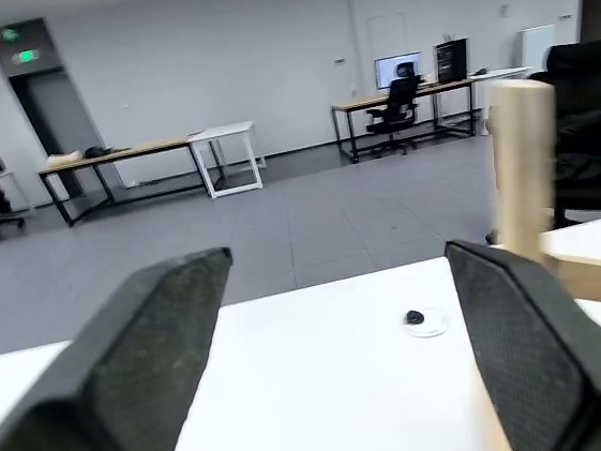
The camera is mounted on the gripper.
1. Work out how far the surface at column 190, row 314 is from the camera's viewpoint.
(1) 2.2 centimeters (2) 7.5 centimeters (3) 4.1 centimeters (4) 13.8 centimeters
(2) 7.5 centimeters
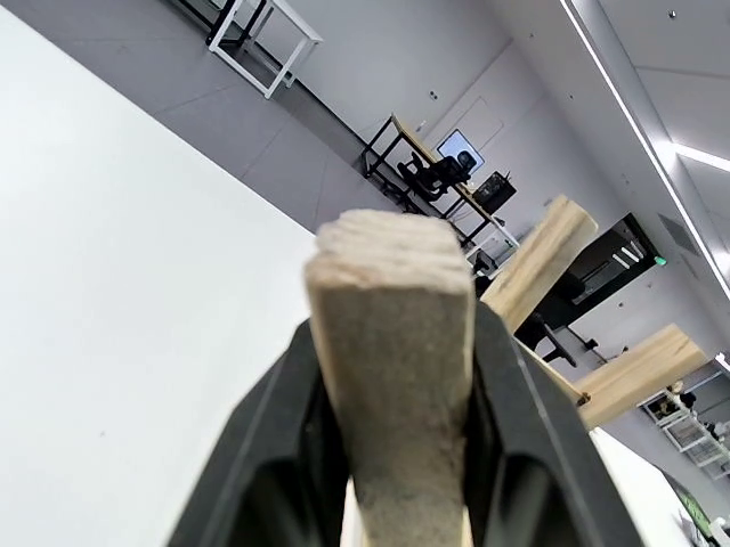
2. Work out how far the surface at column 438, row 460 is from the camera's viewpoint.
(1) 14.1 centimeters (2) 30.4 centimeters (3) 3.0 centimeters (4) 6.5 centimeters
(4) 6.5 centimeters
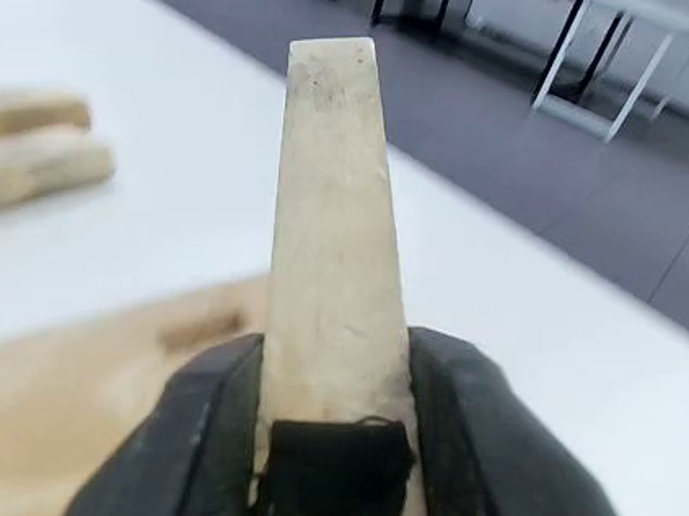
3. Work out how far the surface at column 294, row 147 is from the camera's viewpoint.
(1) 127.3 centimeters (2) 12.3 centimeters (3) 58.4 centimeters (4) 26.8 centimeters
(2) 12.3 centimeters
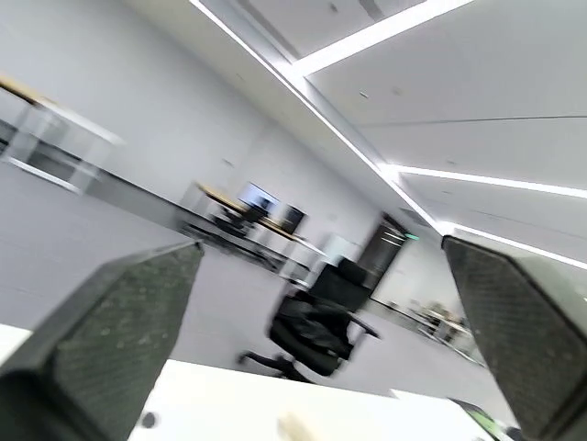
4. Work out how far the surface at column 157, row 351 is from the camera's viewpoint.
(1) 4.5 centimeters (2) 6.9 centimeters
(2) 6.9 centimeters
